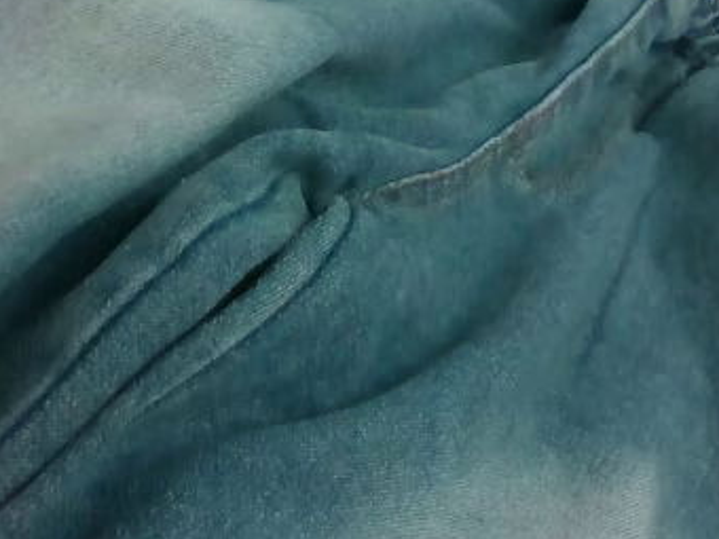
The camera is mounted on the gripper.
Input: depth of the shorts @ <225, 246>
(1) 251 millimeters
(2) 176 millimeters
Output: (1) 251 millimeters
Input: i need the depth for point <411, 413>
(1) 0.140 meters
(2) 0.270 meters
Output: (2) 0.270 meters
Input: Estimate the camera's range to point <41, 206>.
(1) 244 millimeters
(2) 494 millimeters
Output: (1) 244 millimeters
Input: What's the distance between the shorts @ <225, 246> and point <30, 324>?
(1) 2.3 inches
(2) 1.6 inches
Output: (2) 1.6 inches
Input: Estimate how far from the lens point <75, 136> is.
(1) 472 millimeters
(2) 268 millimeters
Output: (2) 268 millimeters
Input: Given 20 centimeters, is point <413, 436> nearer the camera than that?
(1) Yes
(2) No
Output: (2) No
